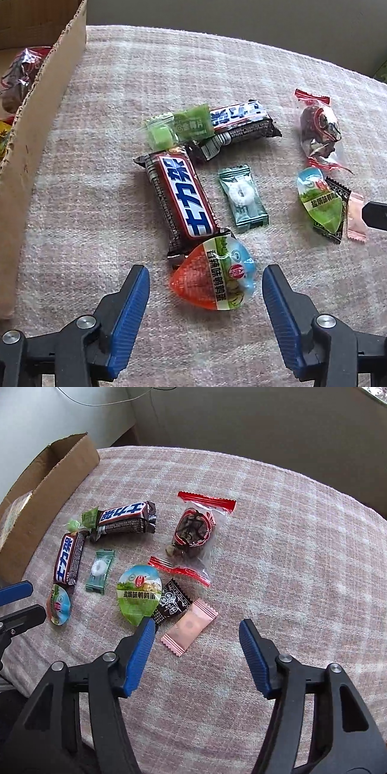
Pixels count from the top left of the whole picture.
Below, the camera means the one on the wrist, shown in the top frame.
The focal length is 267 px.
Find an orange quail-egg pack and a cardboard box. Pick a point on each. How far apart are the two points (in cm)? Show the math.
Orange quail-egg pack: at (213, 276), depth ≈ 14.0 cm
Cardboard box: at (46, 96), depth ≈ 13.6 cm
Difference in the image plane ≈ 14.9 cm
Depth difference = 14.0 - 13.6 = 0.4 cm
Distance = √(difference in the image plane² + depth difference²) = √(14.9² + 0.4²) = 14.9 cm
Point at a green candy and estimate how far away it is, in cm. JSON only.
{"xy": [179, 124], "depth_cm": 18.0}
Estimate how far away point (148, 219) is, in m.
0.164
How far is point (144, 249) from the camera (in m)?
0.155
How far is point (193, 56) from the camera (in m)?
0.241
